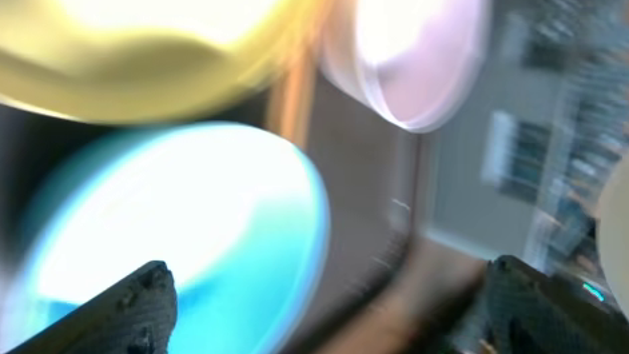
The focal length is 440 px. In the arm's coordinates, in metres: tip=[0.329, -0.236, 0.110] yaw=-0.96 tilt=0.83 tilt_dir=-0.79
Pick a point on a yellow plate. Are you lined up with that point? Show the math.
Yellow plate: at (107, 4)
Spot straight below the gripper: (114, 150)
Error right in the image ≈ 0.007 m
Error up in the image ≈ 0.054 m
Image right, in the arm's axes = (cos(yaw), sin(yaw)) = (cos(-0.96), sin(-0.96)) = (0.574, -0.819)
Image up, in the arm's axes = (-sin(yaw), cos(yaw)) = (0.819, 0.574)
Move = error right × image right + error up × image up = 0.007 × (0.574, -0.819) + 0.054 × (0.819, 0.574) = (0.048, 0.025) m
Target = tip + move = (0.329, -0.236) + (0.048, 0.025) = (0.377, -0.211) m
Distance to move = √(0.048² + 0.025²) = 0.054 m
Lined up (within 0.02 m)? 0.054 ≥ 0.02, so no
